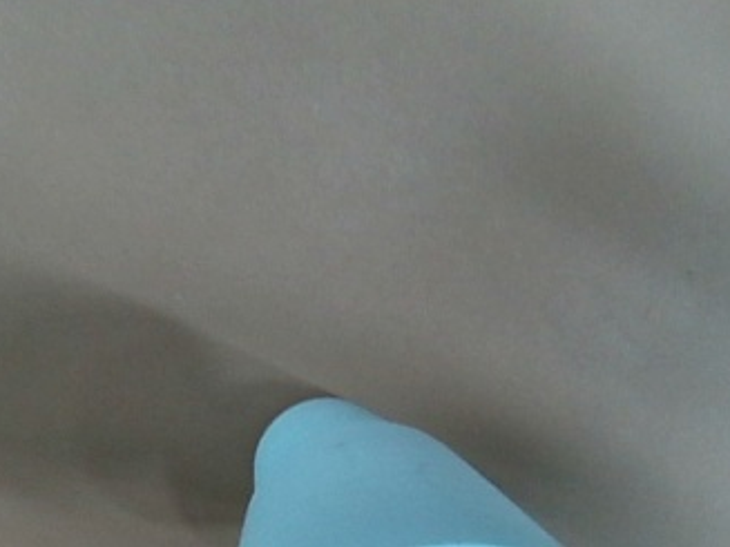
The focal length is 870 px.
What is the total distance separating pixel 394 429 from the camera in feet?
0.765

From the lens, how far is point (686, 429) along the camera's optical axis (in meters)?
0.399

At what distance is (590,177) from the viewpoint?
0.369 meters

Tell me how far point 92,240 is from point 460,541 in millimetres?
230

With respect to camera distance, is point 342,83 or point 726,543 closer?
point 342,83

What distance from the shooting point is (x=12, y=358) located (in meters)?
0.315

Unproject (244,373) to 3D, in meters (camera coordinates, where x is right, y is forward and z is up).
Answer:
(-0.048, 0.341, -0.040)

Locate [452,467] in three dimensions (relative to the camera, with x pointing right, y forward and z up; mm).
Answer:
(19, 189, -43)

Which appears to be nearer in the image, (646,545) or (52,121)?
(52,121)

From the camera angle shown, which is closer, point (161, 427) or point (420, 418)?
point (161, 427)

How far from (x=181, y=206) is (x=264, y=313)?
0.052 meters

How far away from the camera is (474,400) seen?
0.369 m

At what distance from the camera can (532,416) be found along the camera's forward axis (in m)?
0.378

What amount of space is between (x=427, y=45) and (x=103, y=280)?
15.1cm

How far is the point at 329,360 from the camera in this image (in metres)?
0.350

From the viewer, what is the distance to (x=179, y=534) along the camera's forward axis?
13.52 inches

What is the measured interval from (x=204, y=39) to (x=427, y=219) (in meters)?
0.109

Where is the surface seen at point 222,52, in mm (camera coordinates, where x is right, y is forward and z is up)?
(-52, 322, 79)

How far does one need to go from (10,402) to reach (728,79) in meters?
0.316

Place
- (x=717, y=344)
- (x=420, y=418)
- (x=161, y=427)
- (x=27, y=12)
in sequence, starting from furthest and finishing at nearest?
(x=717, y=344)
(x=420, y=418)
(x=161, y=427)
(x=27, y=12)

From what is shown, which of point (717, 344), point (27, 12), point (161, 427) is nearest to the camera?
point (27, 12)

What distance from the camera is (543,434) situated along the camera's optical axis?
0.381m

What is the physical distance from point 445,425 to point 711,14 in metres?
0.195
